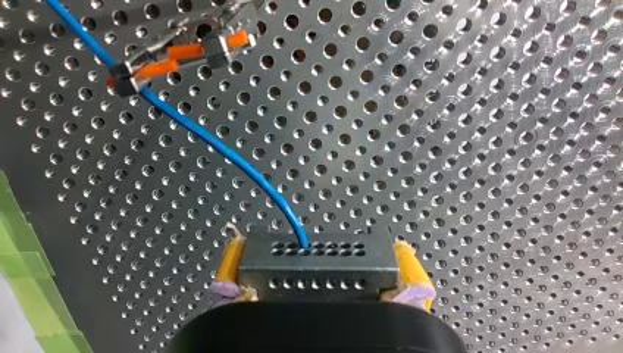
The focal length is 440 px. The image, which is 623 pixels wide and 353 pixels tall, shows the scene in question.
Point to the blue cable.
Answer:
(221, 147)

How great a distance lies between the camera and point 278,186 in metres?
0.319

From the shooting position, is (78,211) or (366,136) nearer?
(366,136)

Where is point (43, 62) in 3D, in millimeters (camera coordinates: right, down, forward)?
(-168, -79, 276)

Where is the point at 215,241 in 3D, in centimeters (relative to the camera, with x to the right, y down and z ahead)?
(-7.7, 4.2, 34.8)

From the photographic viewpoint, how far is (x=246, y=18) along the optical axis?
148 millimetres

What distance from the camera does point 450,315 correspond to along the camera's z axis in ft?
1.250

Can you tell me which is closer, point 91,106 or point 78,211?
point 91,106

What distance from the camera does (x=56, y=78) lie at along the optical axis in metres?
0.281

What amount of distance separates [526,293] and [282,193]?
22.1 cm

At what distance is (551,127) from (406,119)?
0.097m

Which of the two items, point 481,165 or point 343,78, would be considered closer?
point 343,78

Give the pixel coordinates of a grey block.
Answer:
(316, 268)

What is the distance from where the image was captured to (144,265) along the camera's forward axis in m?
0.357

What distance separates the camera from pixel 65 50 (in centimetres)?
27.2

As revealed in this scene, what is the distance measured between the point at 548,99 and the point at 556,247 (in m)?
0.124

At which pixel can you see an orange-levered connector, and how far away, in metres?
(177, 56), 0.115 metres

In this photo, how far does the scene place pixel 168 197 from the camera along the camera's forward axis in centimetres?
32.5

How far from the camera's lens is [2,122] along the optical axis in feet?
0.972

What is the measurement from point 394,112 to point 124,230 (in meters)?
0.220
